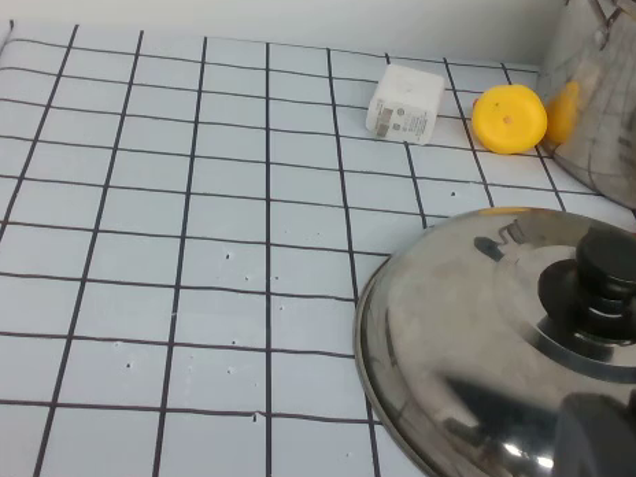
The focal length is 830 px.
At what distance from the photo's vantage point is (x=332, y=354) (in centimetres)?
40.0

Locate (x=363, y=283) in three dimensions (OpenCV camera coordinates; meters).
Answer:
(0.025, 0.024, 0.443)

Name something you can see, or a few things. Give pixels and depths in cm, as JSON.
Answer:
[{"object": "lid", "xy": [468, 358], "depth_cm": 36.4}]

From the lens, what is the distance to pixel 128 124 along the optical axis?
524mm

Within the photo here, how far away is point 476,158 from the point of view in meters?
0.56

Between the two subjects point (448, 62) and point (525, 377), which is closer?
point (525, 377)

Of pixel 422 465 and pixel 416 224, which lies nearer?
pixel 422 465

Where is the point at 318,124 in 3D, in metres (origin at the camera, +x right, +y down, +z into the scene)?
(0.000, -0.078, 0.560)

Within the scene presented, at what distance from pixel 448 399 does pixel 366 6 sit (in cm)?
38.2

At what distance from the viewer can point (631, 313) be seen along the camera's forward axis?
1.231 feet

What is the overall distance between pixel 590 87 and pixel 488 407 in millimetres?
256

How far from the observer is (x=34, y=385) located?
0.36m

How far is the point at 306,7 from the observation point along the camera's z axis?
0.64 meters

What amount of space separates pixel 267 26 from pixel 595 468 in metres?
0.59

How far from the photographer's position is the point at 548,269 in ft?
1.30

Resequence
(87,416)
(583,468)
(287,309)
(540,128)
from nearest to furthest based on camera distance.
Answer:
(583,468) < (87,416) < (287,309) < (540,128)

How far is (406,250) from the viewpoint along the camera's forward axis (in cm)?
44.4

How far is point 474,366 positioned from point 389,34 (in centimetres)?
36.9
